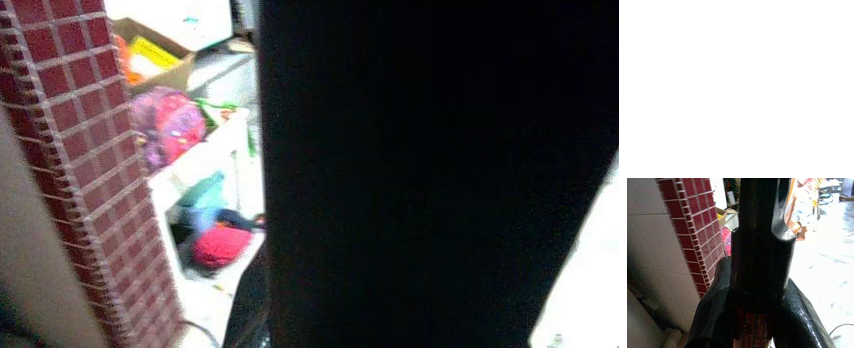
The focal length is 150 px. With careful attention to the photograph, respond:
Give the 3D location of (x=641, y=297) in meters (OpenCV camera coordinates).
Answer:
(-0.545, 0.197, 0.785)

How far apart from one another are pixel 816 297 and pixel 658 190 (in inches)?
41.38

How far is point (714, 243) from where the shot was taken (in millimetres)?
552

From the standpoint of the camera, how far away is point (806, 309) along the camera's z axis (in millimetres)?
57

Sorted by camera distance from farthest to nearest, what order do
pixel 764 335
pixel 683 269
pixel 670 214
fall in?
pixel 683 269
pixel 670 214
pixel 764 335

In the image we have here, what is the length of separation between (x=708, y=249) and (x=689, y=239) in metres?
0.085

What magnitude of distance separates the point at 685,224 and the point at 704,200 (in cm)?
11.6

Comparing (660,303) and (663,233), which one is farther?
(660,303)

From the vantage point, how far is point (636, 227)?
1.701ft

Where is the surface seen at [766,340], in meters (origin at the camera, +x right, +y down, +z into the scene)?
(0.013, 0.039, 0.071)

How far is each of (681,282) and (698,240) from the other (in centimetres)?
24.7

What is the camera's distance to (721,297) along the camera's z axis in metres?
0.060

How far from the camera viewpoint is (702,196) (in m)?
0.461

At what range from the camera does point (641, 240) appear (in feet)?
1.801

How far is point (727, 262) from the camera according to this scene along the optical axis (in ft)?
0.272

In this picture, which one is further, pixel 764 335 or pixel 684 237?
pixel 684 237

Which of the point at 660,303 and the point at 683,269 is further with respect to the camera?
the point at 660,303

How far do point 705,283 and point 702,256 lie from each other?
0.115 m

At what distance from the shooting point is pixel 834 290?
3.338ft

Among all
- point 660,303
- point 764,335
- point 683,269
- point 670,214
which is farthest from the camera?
point 660,303

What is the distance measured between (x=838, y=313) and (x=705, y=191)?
0.987 meters

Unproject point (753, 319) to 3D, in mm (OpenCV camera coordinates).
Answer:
(5, 25, 63)

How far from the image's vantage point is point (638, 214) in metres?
0.478
